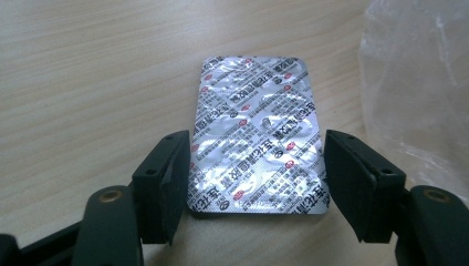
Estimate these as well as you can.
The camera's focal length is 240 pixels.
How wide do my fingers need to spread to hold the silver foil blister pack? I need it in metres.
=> around 0.051 meters
